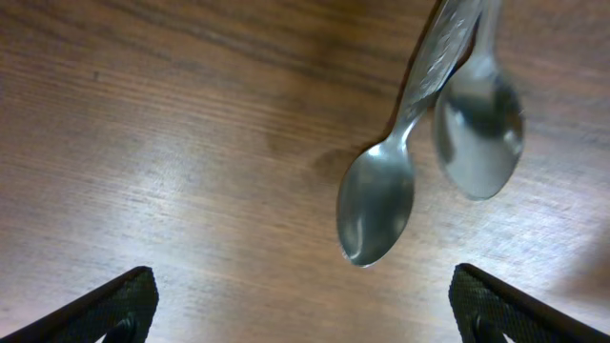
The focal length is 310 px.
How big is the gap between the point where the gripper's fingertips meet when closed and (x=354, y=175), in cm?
4.3

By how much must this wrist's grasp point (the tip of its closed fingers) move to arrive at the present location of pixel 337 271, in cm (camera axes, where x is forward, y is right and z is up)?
(5.1, 1.6, -1.3)

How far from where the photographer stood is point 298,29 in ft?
0.32

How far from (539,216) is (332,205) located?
81mm

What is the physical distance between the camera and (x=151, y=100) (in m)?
0.11

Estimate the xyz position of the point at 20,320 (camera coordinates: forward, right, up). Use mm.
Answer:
(203, -189, -98)

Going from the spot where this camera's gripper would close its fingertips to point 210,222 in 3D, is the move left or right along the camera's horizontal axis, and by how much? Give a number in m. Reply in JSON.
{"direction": "left", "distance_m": 0.042}

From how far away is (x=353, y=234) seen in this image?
0.12 meters

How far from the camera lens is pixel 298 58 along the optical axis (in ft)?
0.33

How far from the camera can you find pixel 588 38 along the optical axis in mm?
89

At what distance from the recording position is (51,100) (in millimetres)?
119

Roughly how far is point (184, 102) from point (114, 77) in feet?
0.09

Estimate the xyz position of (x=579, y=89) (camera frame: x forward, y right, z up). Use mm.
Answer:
(95, 85, 26)

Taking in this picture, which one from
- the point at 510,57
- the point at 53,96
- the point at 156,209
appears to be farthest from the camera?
the point at 156,209

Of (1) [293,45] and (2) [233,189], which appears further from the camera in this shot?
(2) [233,189]

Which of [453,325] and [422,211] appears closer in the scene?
[422,211]

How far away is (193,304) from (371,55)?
15.8cm

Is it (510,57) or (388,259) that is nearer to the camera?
(510,57)

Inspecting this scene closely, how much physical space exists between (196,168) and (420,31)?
0.313 feet

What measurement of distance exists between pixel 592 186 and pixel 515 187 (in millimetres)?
26

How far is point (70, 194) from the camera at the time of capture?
0.467ft

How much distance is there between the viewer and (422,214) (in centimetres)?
12.5

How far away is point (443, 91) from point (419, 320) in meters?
0.12

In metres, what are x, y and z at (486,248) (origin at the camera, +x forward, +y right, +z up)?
(0.130, 0.076, -0.032)

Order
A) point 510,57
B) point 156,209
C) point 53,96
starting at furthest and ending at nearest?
point 156,209
point 53,96
point 510,57

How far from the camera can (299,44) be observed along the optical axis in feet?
0.32

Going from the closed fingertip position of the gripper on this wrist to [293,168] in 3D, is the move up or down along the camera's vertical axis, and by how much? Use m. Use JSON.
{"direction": "up", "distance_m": 0.035}
